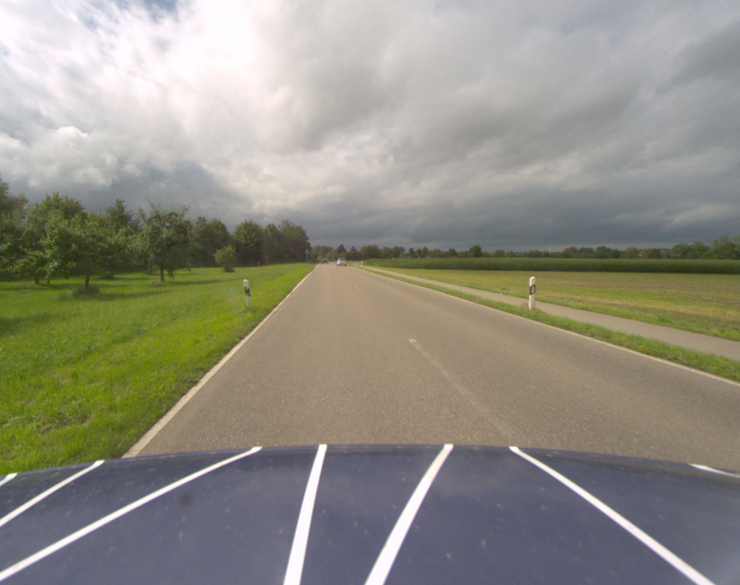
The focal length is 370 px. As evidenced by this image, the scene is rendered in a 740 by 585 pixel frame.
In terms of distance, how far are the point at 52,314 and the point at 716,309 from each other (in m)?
32.1

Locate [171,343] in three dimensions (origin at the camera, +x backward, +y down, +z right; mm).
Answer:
(-7281, 1042, -4127)

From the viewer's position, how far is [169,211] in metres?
28.8

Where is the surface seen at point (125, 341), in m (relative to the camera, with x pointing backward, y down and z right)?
(-7.60, 1.07, -5.37)

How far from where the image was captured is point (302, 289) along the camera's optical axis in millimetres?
19072

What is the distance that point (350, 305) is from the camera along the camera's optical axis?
12.6m

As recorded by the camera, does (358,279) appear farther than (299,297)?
Yes

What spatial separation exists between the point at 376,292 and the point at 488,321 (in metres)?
7.34

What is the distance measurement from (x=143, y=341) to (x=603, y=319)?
583 inches

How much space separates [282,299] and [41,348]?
808cm

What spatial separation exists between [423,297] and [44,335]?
12.4 m

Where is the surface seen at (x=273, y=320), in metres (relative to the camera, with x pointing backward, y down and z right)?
(-9.86, 0.74, -2.67)

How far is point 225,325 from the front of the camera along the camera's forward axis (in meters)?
9.24

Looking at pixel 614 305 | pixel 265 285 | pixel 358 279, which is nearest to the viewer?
pixel 614 305

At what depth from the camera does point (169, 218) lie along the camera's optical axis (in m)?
28.3

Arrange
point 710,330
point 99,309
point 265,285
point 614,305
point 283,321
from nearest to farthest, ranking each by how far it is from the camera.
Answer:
1. point 283,321
2. point 710,330
3. point 99,309
4. point 614,305
5. point 265,285

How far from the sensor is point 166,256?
2762 centimetres

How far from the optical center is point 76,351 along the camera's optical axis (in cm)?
656

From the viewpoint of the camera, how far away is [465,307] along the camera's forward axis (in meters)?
12.4

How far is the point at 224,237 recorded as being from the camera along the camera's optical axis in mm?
74305

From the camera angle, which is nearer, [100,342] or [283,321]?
[100,342]

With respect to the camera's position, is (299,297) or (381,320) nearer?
(381,320)

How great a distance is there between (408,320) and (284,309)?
14.3 ft
